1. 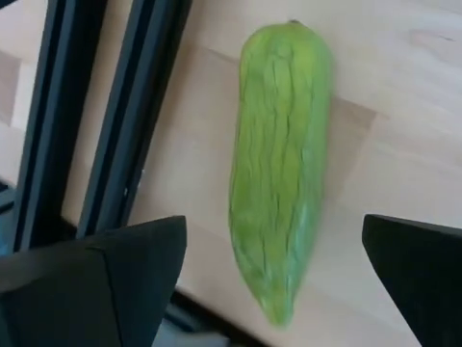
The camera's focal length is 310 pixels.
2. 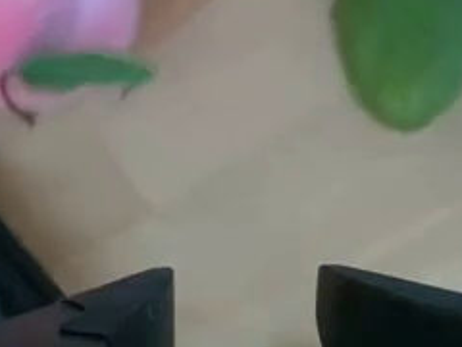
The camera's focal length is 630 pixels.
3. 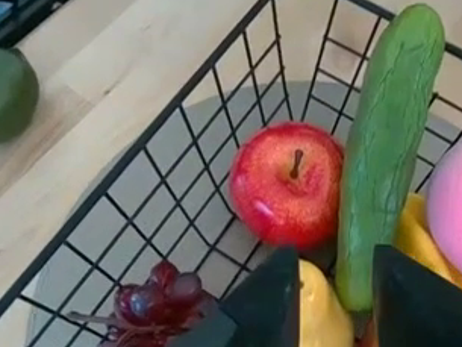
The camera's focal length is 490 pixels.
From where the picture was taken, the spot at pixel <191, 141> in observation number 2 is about 21.9 cm away.
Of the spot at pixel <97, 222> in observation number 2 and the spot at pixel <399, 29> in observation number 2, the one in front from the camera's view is the spot at pixel <399, 29> in observation number 2.
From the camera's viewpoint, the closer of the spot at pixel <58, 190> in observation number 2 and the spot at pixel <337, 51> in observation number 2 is the spot at pixel <337, 51> in observation number 2.
